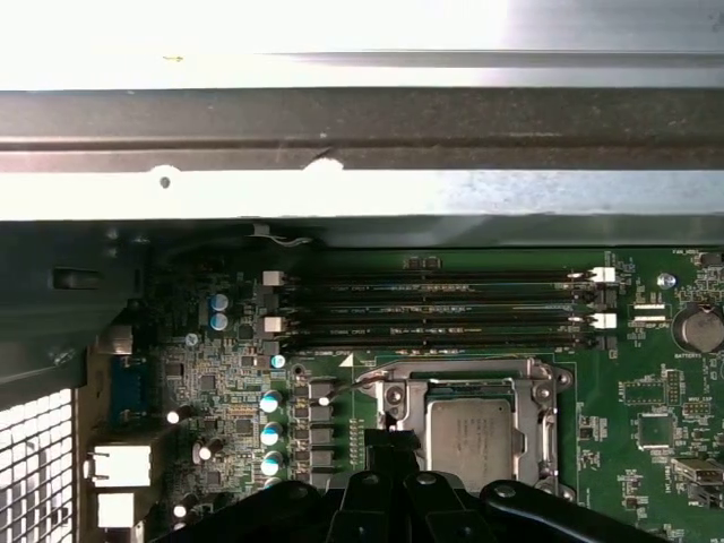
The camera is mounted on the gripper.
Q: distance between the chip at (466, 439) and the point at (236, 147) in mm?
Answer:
~180 millimeters
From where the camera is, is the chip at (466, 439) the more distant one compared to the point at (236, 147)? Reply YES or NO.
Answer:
YES
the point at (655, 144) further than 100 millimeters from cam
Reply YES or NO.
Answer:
NO
